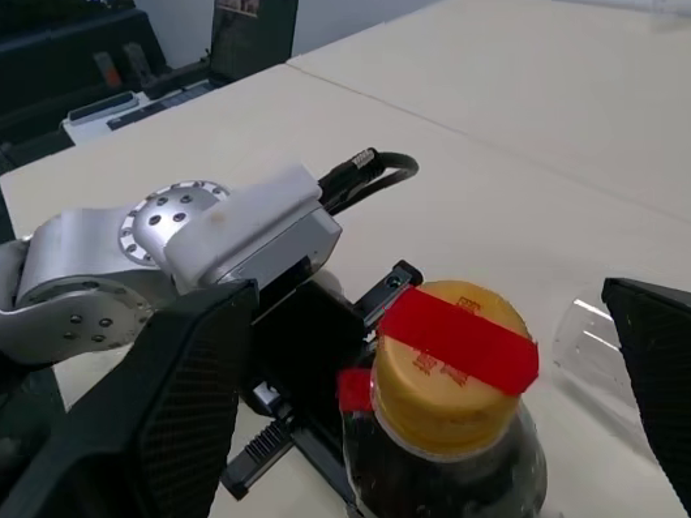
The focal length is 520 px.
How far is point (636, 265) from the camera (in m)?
0.340
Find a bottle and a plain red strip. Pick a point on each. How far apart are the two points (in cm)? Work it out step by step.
Bottle: at (446, 467), depth ≈ 11.4 cm
Plain red strip: at (479, 347), depth ≈ 9.8 cm
Offset across the image ≈ 3.0 cm
Depth offset = 11.4 - 9.8 = 1.6 cm
Straight-line distance = √(offset across the image² + depth offset²) = √(3.0² + 1.6²) = 3.4 cm
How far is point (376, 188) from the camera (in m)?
0.193
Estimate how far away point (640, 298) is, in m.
0.090
